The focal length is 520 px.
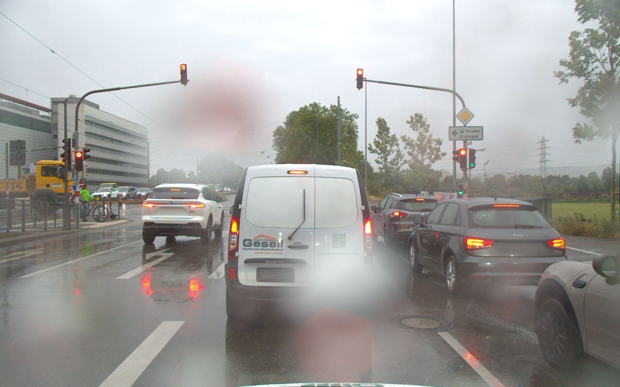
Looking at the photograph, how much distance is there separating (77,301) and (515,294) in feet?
66.1

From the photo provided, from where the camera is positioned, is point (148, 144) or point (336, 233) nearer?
point (336, 233)

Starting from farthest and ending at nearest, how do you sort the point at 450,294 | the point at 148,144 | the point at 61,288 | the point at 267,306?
the point at 61,288
the point at 148,144
the point at 450,294
the point at 267,306

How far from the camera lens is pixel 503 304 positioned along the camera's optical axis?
23.8ft

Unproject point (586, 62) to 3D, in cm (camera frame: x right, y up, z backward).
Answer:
(891, 400, -1713)

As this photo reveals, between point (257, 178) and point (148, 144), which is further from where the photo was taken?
point (148, 144)

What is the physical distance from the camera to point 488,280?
286 inches

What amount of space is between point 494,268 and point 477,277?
0.26 meters

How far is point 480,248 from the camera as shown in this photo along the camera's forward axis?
7375 millimetres

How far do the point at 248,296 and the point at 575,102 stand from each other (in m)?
16.6

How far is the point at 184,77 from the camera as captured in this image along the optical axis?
22.5 meters

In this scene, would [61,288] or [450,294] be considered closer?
[450,294]

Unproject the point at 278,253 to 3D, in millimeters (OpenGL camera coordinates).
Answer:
(-398, -657, -5734)

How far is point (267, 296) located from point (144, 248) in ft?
29.8

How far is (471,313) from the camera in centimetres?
717

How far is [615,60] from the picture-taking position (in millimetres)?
17030

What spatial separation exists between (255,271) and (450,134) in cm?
1890

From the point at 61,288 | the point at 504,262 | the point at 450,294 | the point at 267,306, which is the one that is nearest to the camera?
the point at 267,306

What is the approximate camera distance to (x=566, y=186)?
867 inches

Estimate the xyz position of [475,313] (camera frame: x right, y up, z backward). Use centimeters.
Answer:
(222, -163, -720)

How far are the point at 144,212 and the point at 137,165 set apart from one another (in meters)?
1.21

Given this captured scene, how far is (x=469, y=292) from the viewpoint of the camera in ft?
24.0

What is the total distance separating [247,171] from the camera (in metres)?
5.71
